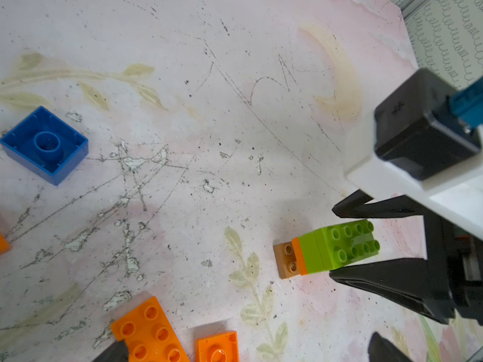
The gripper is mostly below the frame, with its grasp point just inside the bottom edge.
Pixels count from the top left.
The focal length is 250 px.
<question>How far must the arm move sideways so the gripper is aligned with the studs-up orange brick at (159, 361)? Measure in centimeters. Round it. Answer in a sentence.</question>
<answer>Lining my fingers up with the studs-up orange brick at (159, 361) takes a sideways move of 6 cm to the left.</answer>
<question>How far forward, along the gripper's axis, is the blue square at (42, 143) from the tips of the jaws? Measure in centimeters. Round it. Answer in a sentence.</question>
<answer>Only counting the approach direction, the blue square at (42, 143) is forward of the fingertip plane by 10 cm.</answer>
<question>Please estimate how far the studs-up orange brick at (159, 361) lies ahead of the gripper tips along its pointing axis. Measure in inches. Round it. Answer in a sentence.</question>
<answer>Counting only the direction the gripper points, the studs-up orange brick at (159, 361) is ahead of the jaw tips by 2 in.</answer>
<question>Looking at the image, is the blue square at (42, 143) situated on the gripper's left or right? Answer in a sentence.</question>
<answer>The blue square at (42, 143) lies to the gripper's left.</answer>
